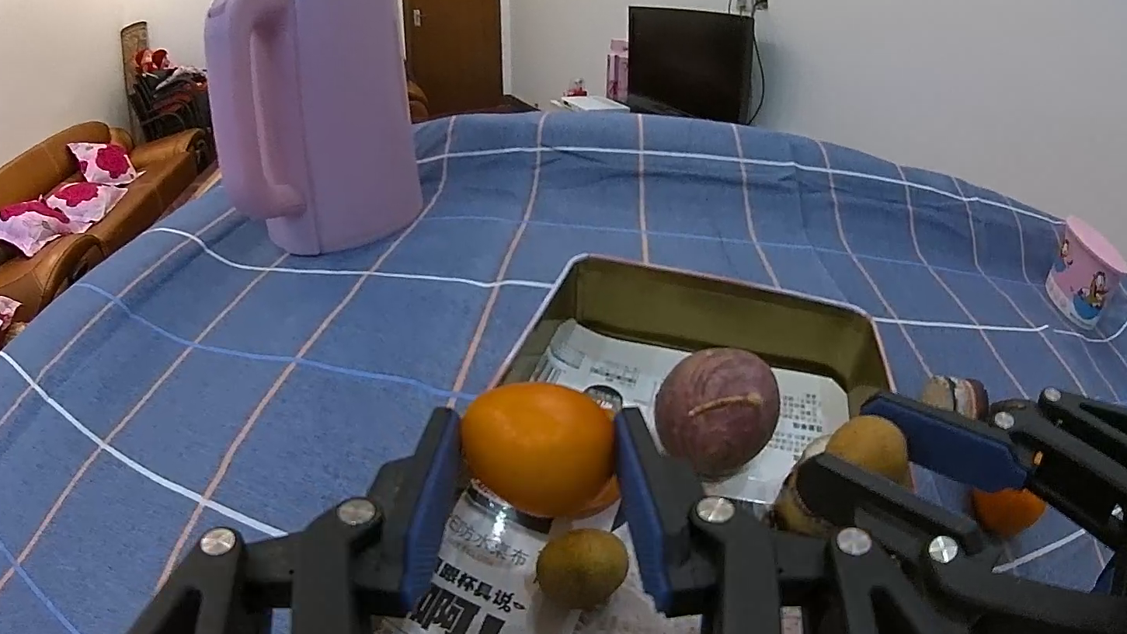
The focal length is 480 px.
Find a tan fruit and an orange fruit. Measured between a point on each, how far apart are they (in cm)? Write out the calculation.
Tan fruit: at (866, 450), depth ≈ 9.9 cm
Orange fruit: at (538, 455), depth ≈ 10.3 cm
Difference across the image ≈ 8.7 cm
Depth difference = 10.3 - 9.9 = 0.4 cm
Straight-line distance = √(difference across the image² + depth difference²) = √(8.7² + 0.4²) = 8.7 cm
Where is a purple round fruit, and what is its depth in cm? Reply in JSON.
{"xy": [717, 415], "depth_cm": 14.7}
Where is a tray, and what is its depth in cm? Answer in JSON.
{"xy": [713, 302], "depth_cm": 21.3}
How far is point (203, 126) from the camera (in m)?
2.81
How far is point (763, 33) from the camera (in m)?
1.36
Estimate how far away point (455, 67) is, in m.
3.87
